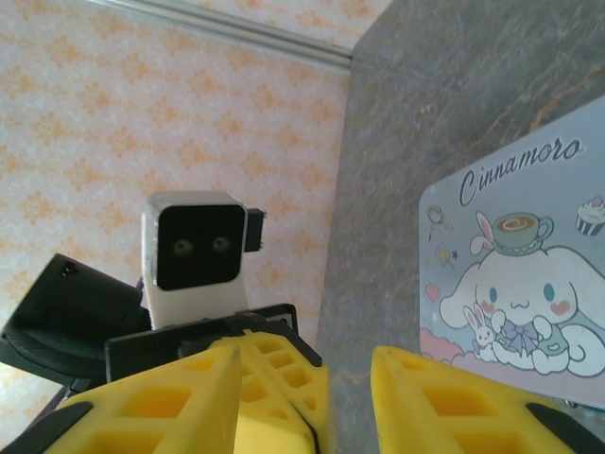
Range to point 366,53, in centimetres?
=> 65.7 cm
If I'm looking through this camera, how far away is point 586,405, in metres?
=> 0.152 m
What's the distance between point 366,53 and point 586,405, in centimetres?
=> 63.1 cm
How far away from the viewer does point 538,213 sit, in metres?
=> 0.182 m
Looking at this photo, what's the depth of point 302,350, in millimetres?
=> 160 mm
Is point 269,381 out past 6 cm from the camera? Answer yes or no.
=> yes
